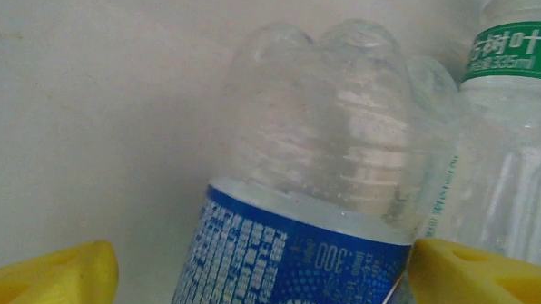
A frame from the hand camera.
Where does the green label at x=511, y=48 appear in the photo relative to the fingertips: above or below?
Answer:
above
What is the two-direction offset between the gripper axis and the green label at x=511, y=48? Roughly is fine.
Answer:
8cm right, 5cm up
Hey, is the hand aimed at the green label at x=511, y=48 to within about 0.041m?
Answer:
no
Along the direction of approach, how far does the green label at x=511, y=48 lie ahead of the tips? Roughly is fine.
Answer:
4cm
